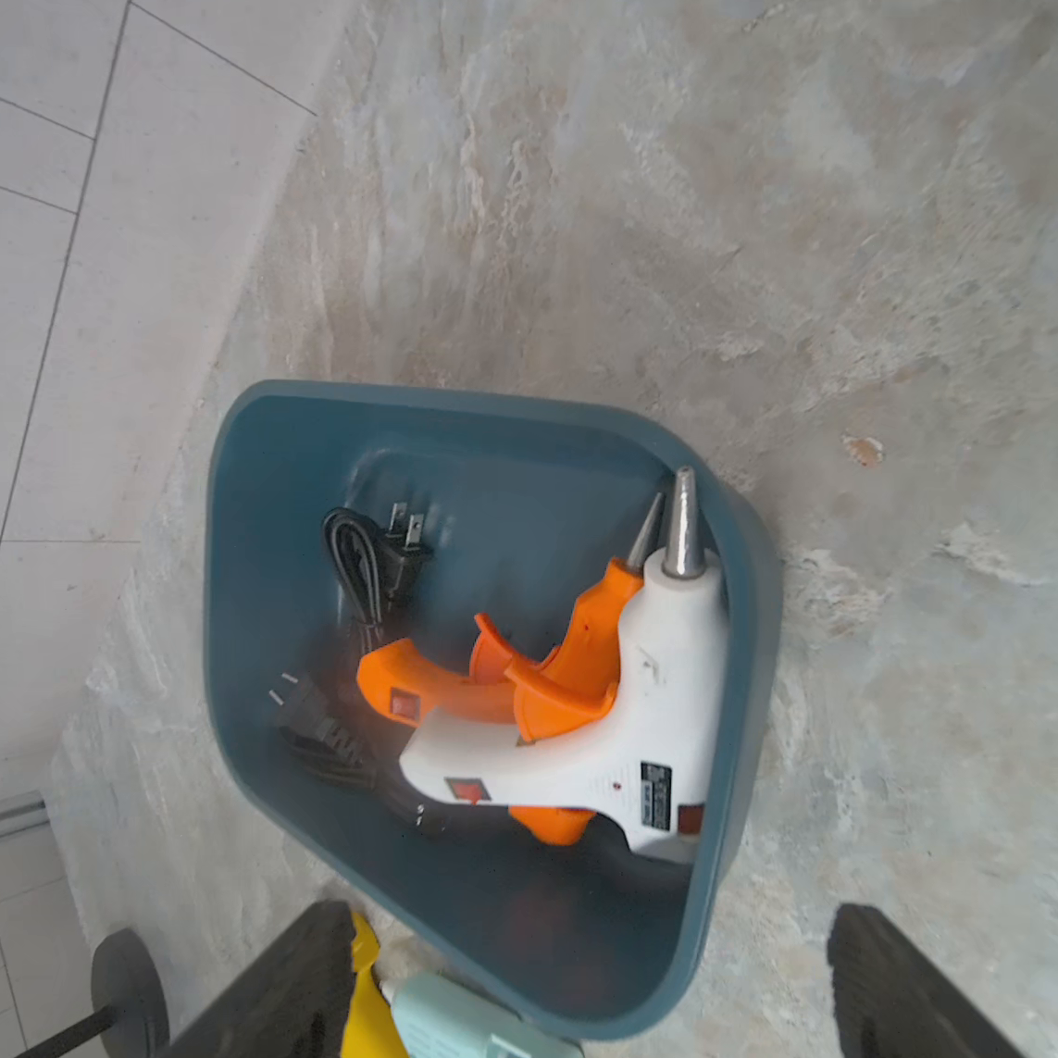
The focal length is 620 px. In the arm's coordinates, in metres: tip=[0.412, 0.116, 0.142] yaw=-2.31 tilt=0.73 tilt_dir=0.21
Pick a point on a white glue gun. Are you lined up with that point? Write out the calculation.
White glue gun: pixel (630, 767)
Going straight down, the gripper lands at: (827, 724)
Offset right in the image ~ -0.042 m
Offset up in the image ~ -0.007 m
Image right, in the arm's axes = (cos(yaw), sin(yaw)) = (cos(-2.31), sin(-2.31)) = (-0.674, -0.739)
Image up, in the arm's axes = (-sin(yaw), cos(yaw)) = (0.739, -0.674)
Move = offset right * image right + offset up * image up = -0.042 * (-0.674, -0.739) + (-0.007) * (0.739, -0.674) = (0.023, 0.036) m
New position = tip + move = (0.412, 0.116) + (0.023, 0.036) = (0.435, 0.152) m
Distance to move = sqrt(0.023**2 + 0.036**2) = 0.043 m
Lined up (within 0.02 m)? 0.043 >= 0.02, so no
